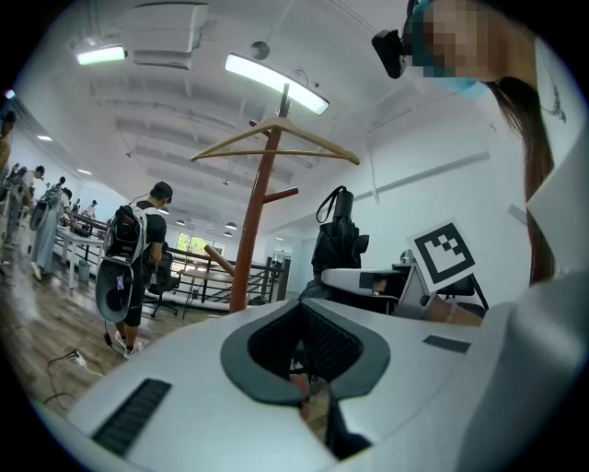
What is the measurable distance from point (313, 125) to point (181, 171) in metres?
3.96

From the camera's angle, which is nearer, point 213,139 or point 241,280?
point 241,280

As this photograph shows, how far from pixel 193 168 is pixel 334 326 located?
464.4cm

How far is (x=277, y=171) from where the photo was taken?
3594 mm

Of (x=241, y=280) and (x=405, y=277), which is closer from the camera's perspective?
(x=405, y=277)

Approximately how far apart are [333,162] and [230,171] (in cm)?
280.2

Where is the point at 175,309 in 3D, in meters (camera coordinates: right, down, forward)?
(-1.897, 1.193, 1.613)

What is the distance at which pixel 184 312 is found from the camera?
1727 mm

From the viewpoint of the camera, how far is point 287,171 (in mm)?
3641

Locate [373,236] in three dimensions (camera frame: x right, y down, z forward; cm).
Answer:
(87.6, 3.4, 146.0)

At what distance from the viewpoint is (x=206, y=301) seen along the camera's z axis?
232.5 cm

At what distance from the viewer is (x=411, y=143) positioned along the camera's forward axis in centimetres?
113.5

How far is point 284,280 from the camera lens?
2972mm

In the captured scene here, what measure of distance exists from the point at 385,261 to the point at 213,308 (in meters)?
2.92

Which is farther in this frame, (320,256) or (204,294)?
(204,294)

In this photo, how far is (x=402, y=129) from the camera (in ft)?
4.06

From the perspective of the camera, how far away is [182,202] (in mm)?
4285

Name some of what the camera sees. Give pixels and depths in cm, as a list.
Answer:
- stand (252, 214): 29.4 cm
- umbrella (338, 241): 19.8 cm
